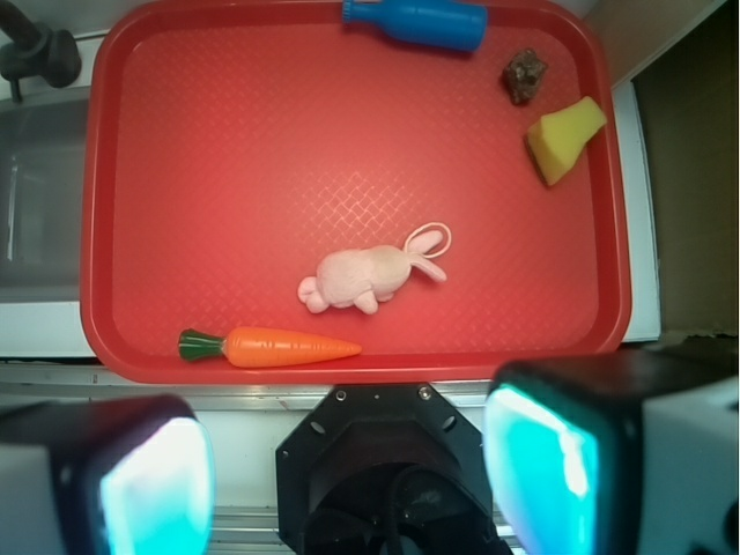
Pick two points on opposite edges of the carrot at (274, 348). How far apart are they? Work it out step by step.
True size ≈ 12.4 cm
Edge pixels: (178, 348), (360, 348)
Apparent size = 360 − 178 = 182 px
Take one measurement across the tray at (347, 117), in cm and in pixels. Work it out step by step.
True size ≈ 40.7 cm
Edge pixels: (84, 191), (622, 191)
Apparent size = 622 − 84 = 538 px
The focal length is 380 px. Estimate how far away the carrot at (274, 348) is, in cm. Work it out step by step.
Distance = focal length × true size ÷ apparent size = 380 × 12.4 ÷ 182 = 25.9 cm
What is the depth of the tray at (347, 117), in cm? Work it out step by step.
Distance = focal length × true size ÷ apparent size = 380 × 40.7 ÷ 538 = 28.7 cm
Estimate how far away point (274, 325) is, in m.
0.281
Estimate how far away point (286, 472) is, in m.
0.262
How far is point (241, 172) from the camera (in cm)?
28.9
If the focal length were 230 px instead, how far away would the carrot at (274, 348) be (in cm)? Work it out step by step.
Distance = focal length × true size ÷ apparent size = 230 × 12.4 ÷ 182 = 15.7 cm
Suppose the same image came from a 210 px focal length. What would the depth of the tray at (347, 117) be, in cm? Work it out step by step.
Distance = focal length × true size ÷ apparent size = 210 × 40.7 ÷ 538 = 15.9 cm
